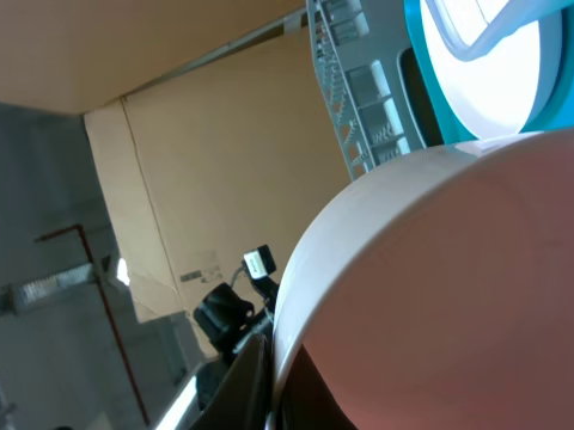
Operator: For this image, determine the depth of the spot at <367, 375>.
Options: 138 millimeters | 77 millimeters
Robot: 138 millimeters
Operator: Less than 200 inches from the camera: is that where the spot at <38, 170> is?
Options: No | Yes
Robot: Yes
